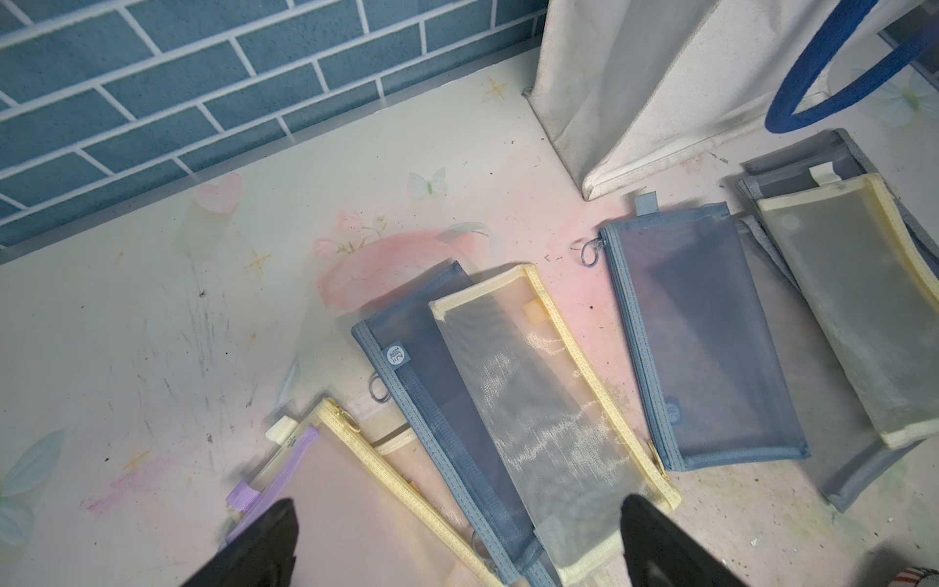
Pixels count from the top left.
**If the camera image were accidentally flipped horizontally twice, which side of the gripper would the blue handle located at <803, 70> be on, left or right?**
Right.

**If the arm must stay on the far side of the blue handle located at <803, 70> from the blue pouch located at <399, 337>, which side of the blue handle located at <803, 70> should it be on, right or left?**
Right.

